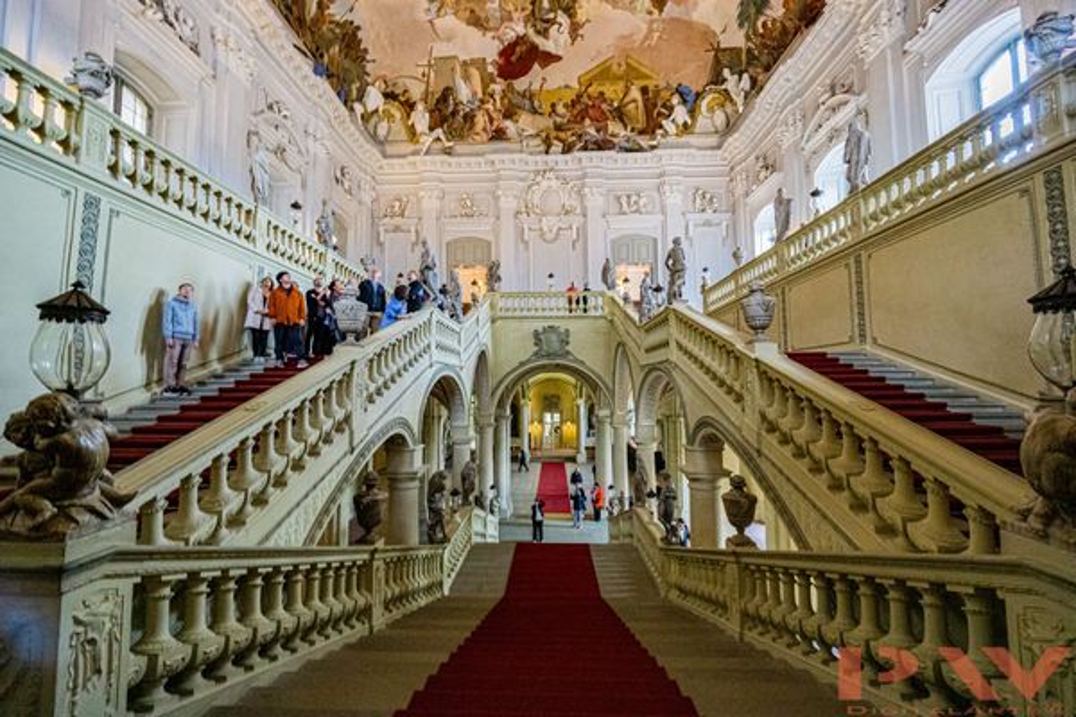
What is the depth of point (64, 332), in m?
2.023
